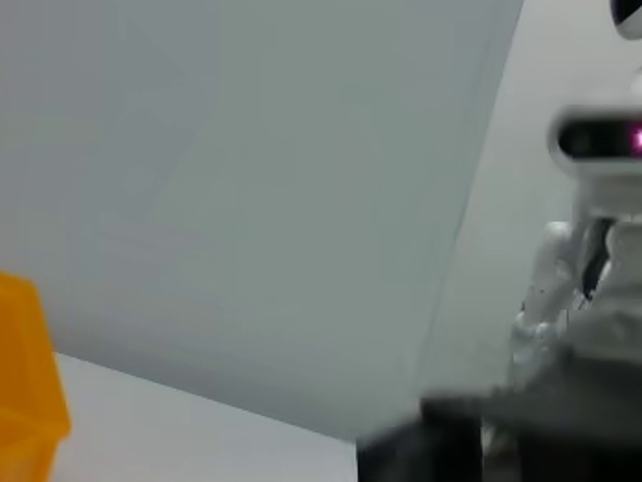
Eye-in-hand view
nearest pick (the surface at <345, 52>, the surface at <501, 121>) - the surface at <345, 52>
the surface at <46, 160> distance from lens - 0.870m
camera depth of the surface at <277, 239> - 0.853m
